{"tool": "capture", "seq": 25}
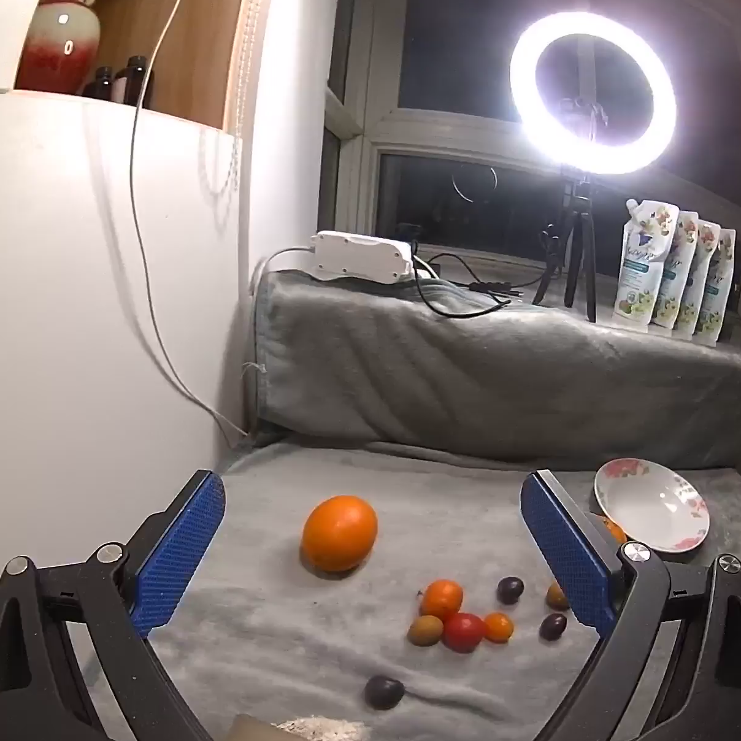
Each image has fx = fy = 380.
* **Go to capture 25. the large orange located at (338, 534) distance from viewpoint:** 29.5 cm.
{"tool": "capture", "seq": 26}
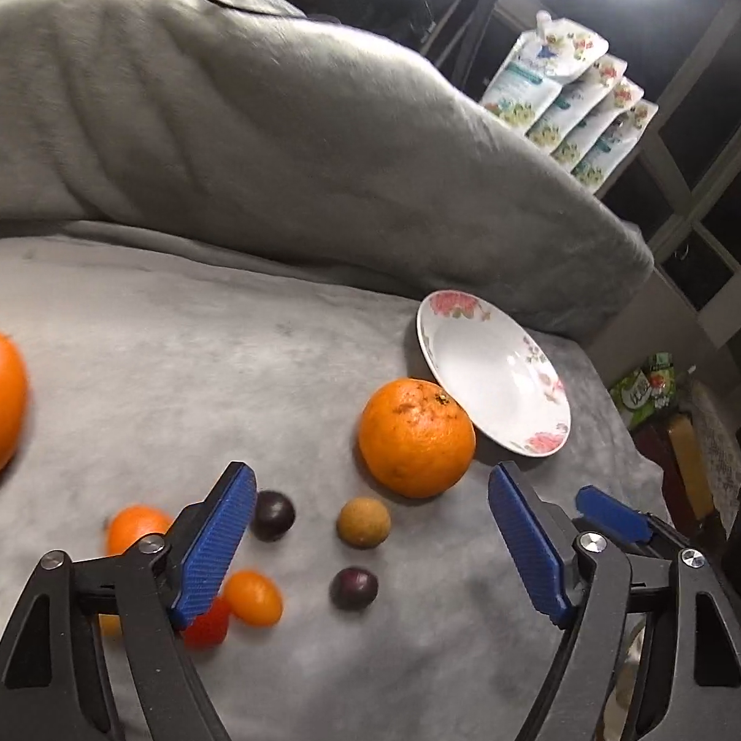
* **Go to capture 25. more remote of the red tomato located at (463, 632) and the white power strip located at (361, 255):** The white power strip.
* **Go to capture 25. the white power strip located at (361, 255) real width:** 5.3 cm.
